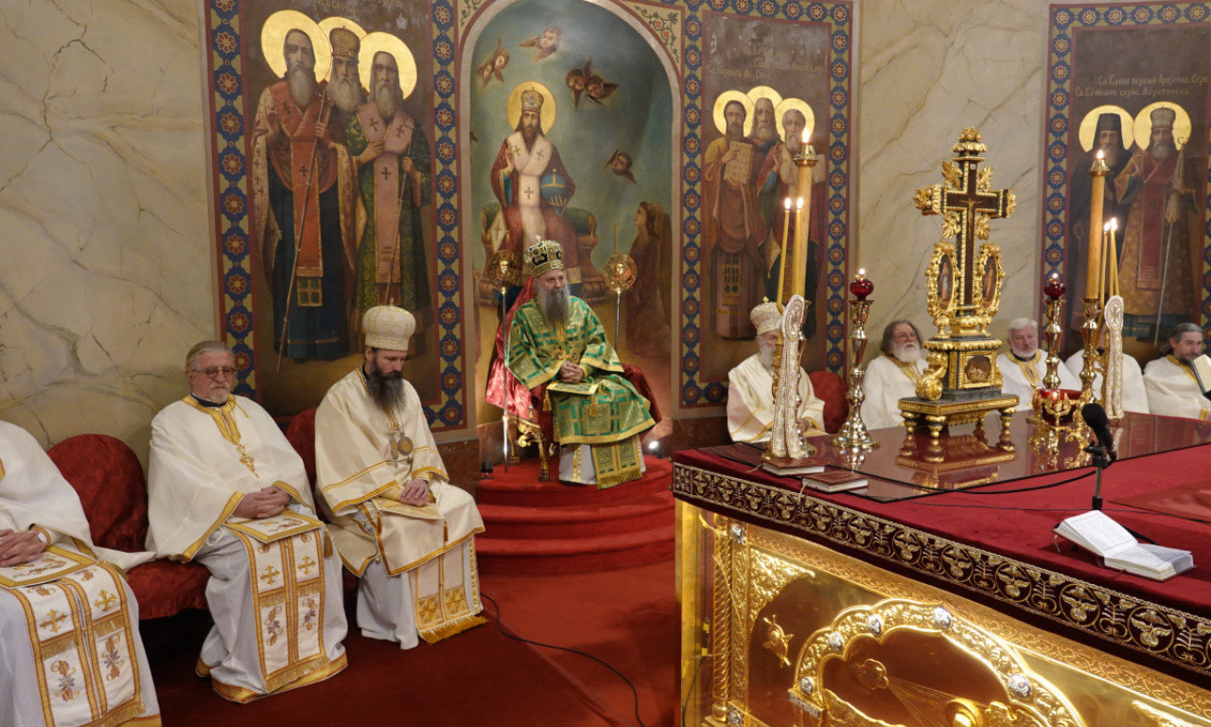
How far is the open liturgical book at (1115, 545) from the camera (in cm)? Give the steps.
Edge pixels: (1062, 520), (1180, 573)
Actual size parallel to the image plane ≈ 29.4 cm
Apparent size = √((1180 - 1062)² + (573 - 520)²) = 129 px
Focal length ≈ 820 px
Depth = focal length · actual size / apparent size = 820 · 29.4 / 129 = 186.9 cm
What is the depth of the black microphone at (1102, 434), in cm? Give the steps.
Edge pixels: (1088, 403), (1114, 461)
Actual size parallel to the image plane ≈ 16.5 cm
Apparent size = √((1114 - 1088)² + (461 - 403)²) = 64 px
Depth = focal length · actual size / apparent size = 820 · 16.5 / 64 = 211.4 cm
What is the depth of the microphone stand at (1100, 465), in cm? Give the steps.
Edge pixels: (1096, 445), (1101, 510)
Actual size parallel to the image plane ≈ 16.9 cm
Apparent size = √((1101 - 1096)² + (510 - 445)²) = 65 px
Depth = focal length · actual size / apparent size = 820 · 16.9 / 65 = 213.2 cm
